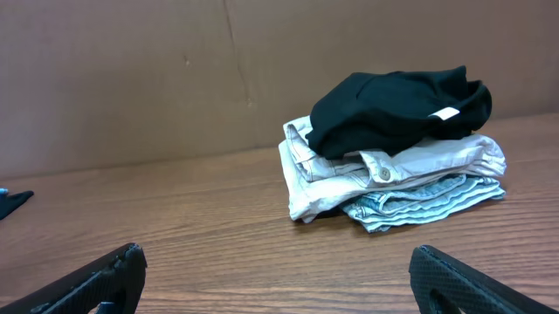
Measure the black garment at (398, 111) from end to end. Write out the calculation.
Real size ≈ 24.1 cm
Endpoints: (310, 118), (491, 105)
Apparent size = √((491 − 310)² + (118 − 105)²) = 181 px
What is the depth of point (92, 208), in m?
0.540
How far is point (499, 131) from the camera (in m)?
0.527
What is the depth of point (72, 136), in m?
0.676
